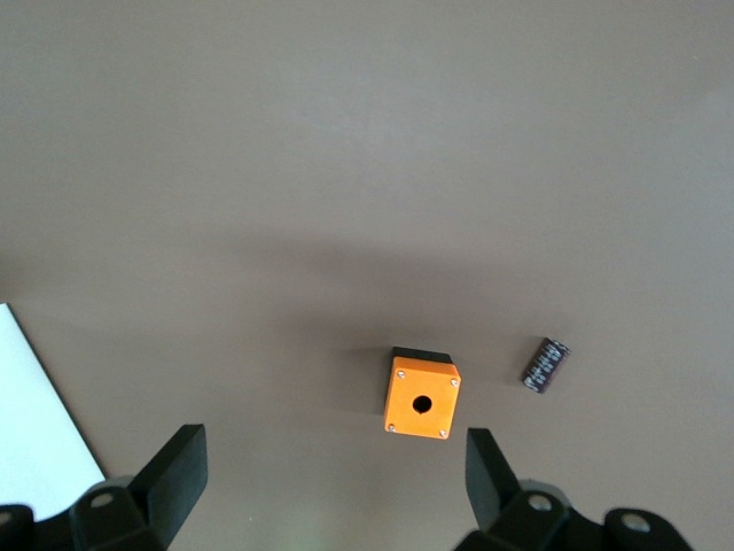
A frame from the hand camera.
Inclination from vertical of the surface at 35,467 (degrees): 7
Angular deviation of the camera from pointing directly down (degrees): 13
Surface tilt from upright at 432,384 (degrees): 88
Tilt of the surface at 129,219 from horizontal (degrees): 0
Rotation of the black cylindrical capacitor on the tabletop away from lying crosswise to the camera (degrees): 61
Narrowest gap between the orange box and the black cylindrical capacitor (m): 0.090
